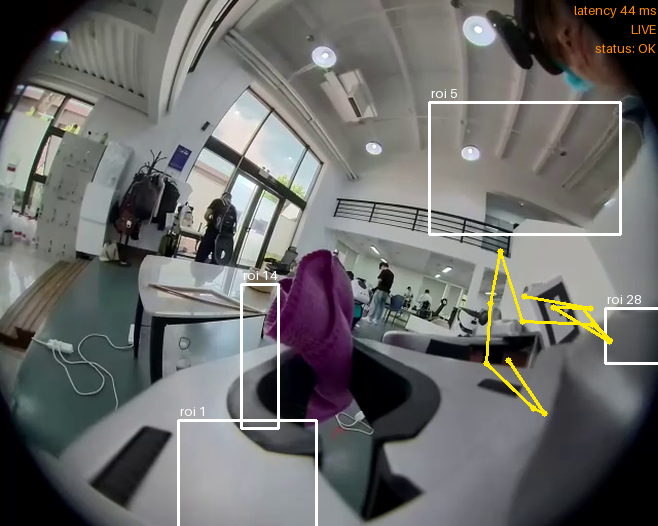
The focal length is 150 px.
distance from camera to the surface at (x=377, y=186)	5.5 metres
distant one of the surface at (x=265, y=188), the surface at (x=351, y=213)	the surface at (x=351, y=213)
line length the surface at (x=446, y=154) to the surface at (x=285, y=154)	5.8 metres
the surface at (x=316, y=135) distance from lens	4.2 metres
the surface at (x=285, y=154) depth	4.1 metres
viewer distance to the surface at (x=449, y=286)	6.6 metres
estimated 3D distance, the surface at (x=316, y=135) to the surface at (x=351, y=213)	3.1 metres
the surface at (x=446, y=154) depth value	4.3 metres
